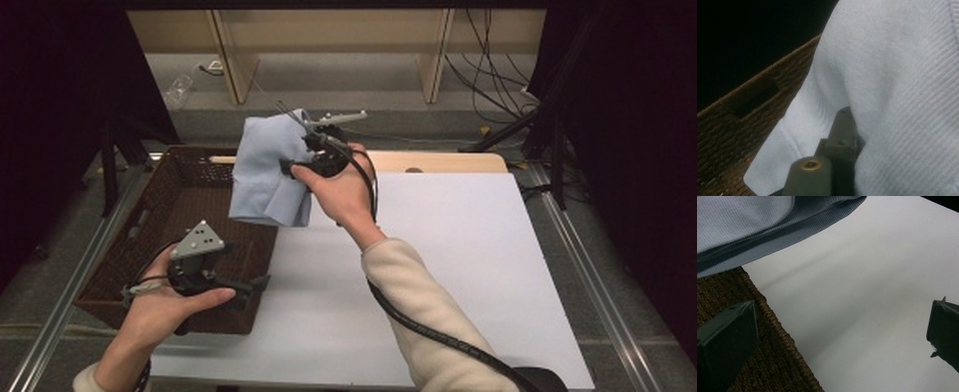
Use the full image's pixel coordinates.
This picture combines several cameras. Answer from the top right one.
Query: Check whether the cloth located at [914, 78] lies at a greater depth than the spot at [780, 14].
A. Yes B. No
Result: B.
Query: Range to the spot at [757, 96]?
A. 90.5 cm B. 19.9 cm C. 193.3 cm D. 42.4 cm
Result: D.
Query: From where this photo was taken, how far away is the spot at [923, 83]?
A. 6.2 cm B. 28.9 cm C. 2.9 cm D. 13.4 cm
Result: A.
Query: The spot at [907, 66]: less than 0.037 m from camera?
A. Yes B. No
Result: B.
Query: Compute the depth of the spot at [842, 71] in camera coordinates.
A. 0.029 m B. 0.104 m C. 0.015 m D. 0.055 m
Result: B.
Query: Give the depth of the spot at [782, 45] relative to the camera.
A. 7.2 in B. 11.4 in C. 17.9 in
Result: C.
